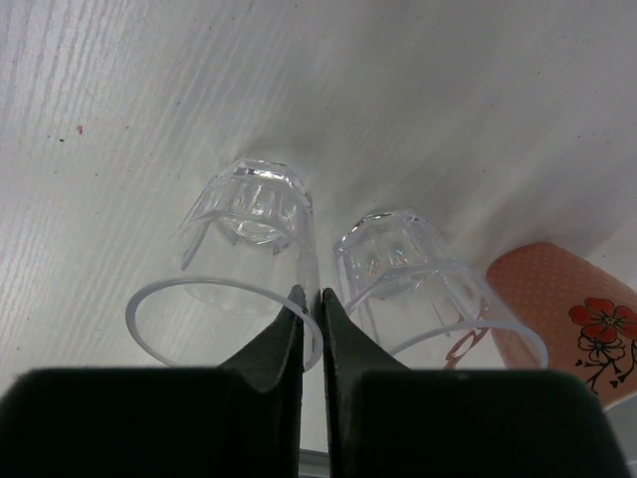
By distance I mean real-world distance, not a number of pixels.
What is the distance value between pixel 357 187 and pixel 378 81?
5.1cm

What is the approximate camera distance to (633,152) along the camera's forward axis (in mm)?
207

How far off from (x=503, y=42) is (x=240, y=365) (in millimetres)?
168

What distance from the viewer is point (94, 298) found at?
21.3cm

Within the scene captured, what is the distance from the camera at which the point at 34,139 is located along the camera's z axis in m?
0.160

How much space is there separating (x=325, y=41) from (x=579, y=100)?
0.416 ft

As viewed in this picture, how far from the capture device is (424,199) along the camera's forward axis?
20.6 cm

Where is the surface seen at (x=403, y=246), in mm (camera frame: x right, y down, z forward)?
(44, 3, 197)

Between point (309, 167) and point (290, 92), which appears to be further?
point (309, 167)

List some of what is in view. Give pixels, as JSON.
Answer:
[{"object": "clear tumbler", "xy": [244, 213]}]

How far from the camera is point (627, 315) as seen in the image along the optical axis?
0.562 feet

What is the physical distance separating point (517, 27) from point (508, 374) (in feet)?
0.576

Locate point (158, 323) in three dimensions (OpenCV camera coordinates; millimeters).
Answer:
(-94, 49, 230)

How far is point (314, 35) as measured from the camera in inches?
5.98

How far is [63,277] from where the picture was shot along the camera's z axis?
0.202 meters

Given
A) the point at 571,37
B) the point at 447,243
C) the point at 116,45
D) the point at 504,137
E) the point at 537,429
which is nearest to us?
the point at 537,429

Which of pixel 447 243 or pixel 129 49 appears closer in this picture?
pixel 129 49

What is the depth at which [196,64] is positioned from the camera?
152 millimetres
